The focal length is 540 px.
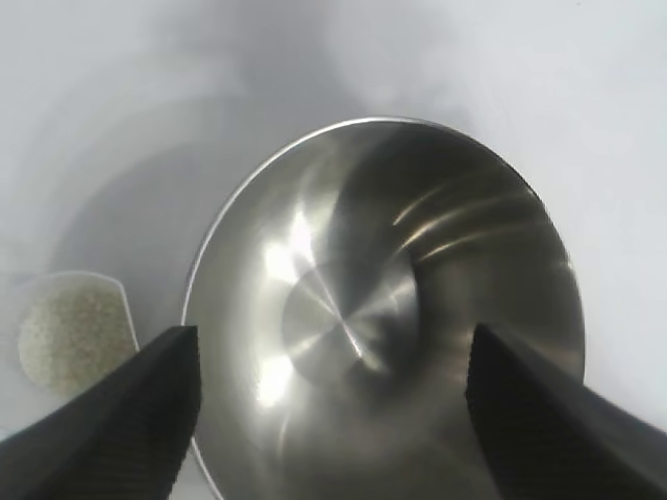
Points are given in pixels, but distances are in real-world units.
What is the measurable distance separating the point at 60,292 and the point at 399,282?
0.193 m

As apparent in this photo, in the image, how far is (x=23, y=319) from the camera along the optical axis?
281 millimetres

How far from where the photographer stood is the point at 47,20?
30.1 centimetres

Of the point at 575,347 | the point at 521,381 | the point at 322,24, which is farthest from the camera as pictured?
the point at 322,24

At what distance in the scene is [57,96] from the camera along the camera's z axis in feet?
0.984

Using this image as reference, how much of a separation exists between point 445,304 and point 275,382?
11.2cm

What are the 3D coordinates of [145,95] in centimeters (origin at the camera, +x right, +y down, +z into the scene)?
(-11.4, -8.3, 31.7)

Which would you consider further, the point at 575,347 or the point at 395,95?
the point at 395,95

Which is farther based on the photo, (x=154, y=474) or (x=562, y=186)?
(x=562, y=186)

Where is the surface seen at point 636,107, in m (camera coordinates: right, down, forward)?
(0.240, -0.104, 0.440)

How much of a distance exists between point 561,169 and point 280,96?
0.713ft

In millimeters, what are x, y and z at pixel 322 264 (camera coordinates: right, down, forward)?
(-11, 18, 339)

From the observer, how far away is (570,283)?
0.275 m

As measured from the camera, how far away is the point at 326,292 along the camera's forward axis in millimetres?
339

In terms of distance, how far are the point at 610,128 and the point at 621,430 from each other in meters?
0.406

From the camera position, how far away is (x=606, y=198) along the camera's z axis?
41.6 cm

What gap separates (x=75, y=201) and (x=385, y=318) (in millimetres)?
193

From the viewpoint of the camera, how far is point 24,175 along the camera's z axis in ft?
0.955

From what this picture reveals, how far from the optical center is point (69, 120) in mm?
301

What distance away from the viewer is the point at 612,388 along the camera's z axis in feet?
1.297

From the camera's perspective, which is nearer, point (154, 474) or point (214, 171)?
point (154, 474)

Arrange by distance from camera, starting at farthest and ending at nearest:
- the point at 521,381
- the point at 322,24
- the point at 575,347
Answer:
the point at 322,24, the point at 575,347, the point at 521,381

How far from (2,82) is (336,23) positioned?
0.664 feet
